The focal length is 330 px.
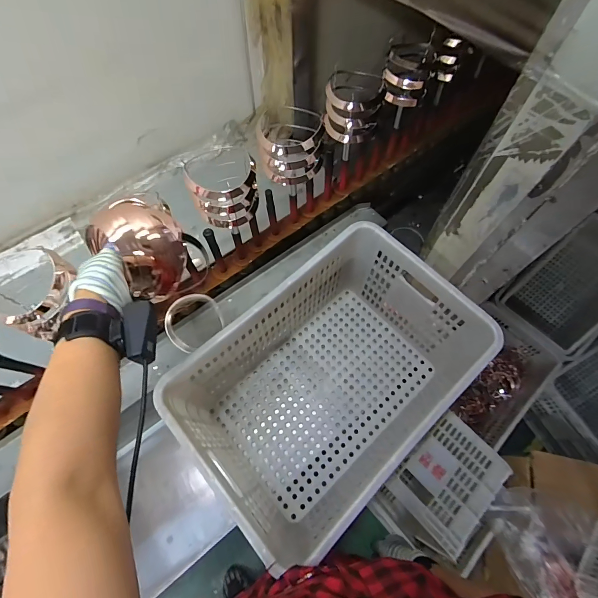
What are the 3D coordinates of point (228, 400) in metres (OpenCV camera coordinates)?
(-0.167, 0.241, 0.794)

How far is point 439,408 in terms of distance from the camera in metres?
0.56

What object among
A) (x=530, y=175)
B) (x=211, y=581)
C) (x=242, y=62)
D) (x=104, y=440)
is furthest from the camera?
(x=211, y=581)

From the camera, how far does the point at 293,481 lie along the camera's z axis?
72.7 cm

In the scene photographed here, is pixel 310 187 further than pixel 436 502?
No

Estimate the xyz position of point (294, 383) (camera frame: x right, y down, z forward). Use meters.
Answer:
(-0.011, 0.207, 0.820)

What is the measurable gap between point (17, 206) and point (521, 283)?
182.7 cm

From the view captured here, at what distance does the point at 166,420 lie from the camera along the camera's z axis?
0.52 m

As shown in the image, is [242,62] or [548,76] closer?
[548,76]

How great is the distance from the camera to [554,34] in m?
0.37

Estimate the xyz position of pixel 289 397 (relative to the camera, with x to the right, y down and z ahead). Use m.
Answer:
(-0.024, 0.239, 0.810)

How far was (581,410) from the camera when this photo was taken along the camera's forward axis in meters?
1.42

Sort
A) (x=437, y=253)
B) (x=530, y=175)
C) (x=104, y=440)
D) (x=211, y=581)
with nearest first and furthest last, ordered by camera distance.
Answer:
(x=104, y=440) → (x=530, y=175) → (x=437, y=253) → (x=211, y=581)

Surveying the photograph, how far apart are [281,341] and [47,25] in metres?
0.81

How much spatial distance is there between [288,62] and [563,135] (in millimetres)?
584

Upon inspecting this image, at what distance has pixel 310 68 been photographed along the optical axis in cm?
82.3

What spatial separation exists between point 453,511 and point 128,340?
2.923 feet

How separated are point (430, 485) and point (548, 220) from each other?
70.7cm

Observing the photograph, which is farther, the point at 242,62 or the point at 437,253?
the point at 242,62

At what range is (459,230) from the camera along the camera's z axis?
0.66 meters

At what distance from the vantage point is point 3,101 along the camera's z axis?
27.36 inches

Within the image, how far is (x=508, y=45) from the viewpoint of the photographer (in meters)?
0.42

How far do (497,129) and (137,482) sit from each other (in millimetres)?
932
